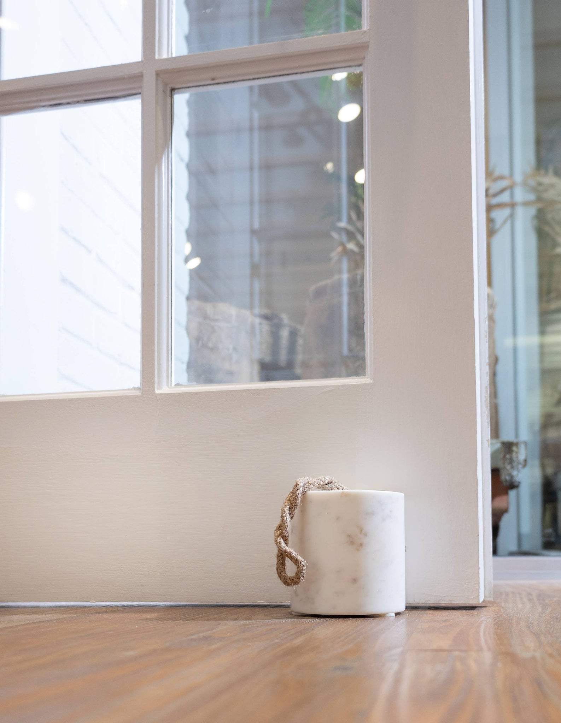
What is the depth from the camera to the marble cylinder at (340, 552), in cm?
84.9
